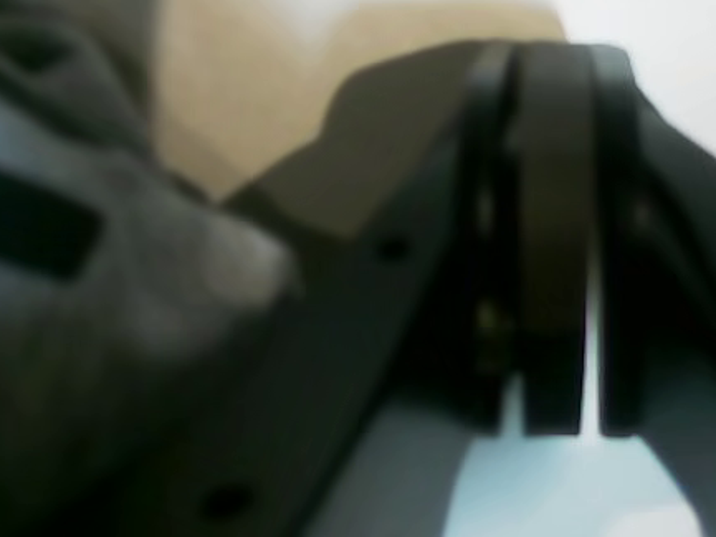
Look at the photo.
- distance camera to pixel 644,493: 13 centimeters.
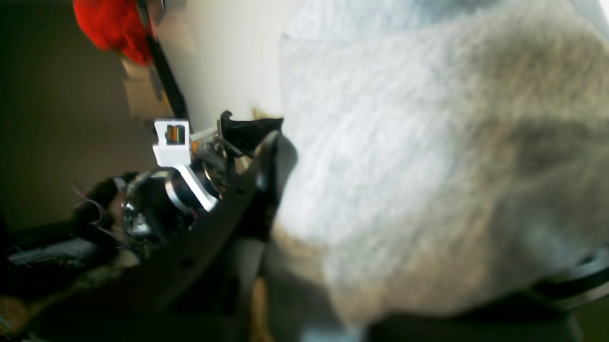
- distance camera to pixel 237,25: 39 centimeters.
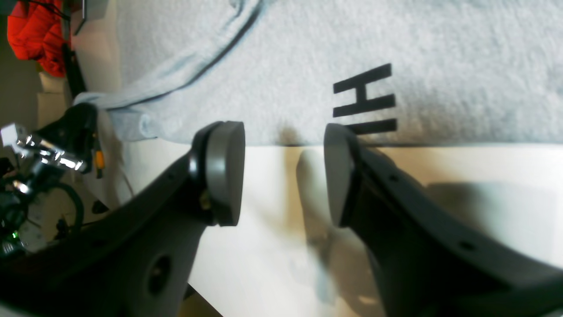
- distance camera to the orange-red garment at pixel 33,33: 125 centimeters.
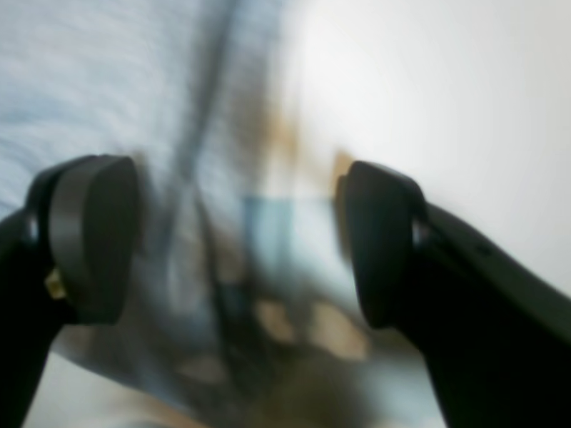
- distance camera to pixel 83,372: 16 centimeters.
